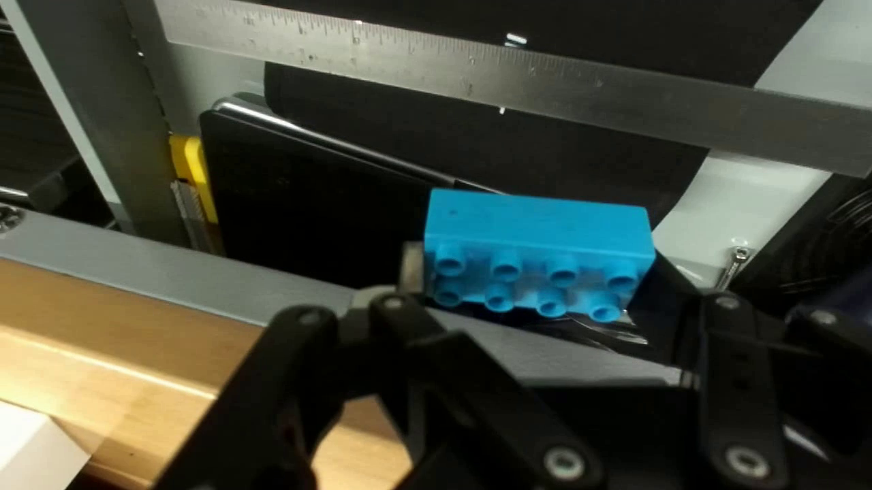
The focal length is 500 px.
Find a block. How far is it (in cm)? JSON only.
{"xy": [549, 256], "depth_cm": 13.9}
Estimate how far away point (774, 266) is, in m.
0.26
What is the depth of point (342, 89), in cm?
23.5
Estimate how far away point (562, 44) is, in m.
0.18
